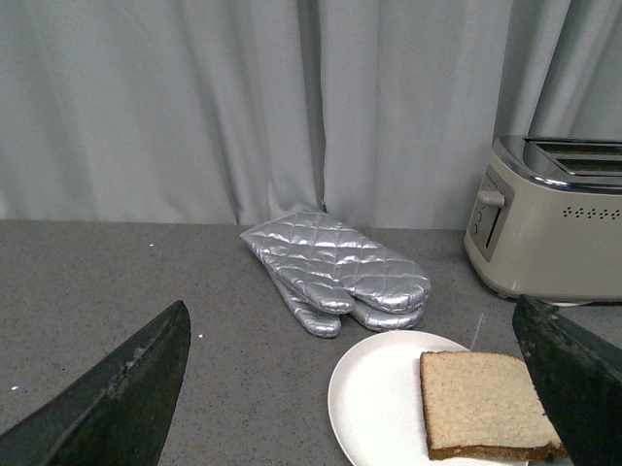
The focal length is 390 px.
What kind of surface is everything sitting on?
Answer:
Everything is on a flat, dark grey surface with small light specks.
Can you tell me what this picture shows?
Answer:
Two dark gripper fingers reach over a dark tabletop where a slice of bread rests on a white plate, with silver quilted oven mitts and a toaster nearby and a pale curtain behind.
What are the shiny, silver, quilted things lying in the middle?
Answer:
They look like a pair of oven mitts.
Depth check: is the bread at (481, 402) in front of the toaster at (554, 218) from the camera's point of view? (Y/N)
Answer:
Y
